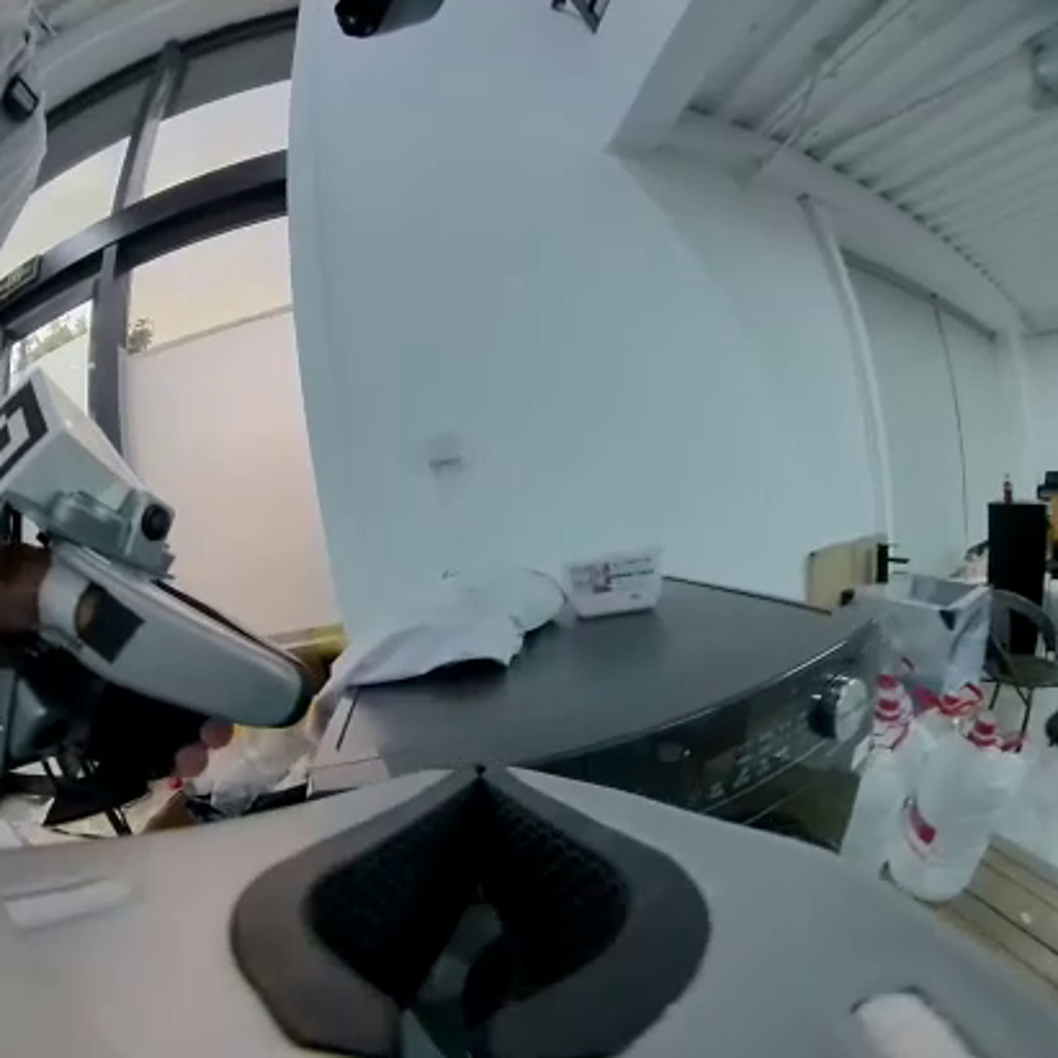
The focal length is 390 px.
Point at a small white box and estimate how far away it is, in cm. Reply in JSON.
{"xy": [611, 577], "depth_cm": 53.9}
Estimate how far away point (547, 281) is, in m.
1.013
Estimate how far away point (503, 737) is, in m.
0.292
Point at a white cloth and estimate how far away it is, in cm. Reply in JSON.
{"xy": [446, 626], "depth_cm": 44.0}
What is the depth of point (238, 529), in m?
1.241
